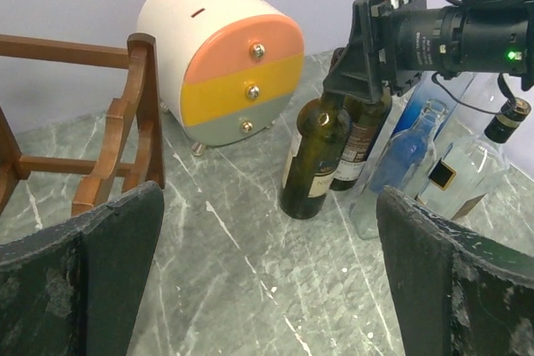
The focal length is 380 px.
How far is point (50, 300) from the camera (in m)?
0.076
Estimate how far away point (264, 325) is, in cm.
49.5
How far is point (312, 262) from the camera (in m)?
0.570
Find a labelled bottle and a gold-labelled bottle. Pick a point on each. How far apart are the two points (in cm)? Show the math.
Labelled bottle: at (466, 174), depth ~ 50.7 cm
Gold-labelled bottle: at (322, 123), depth ~ 48.9 cm
Gap across the image ~ 20.5 cm
Depth gap = 50.7 - 48.9 = 1.8 cm
Straight-line distance = sqrt(gap across the image**2 + depth gap**2) = sqrt(20.5**2 + 1.8**2) = 20.6 cm
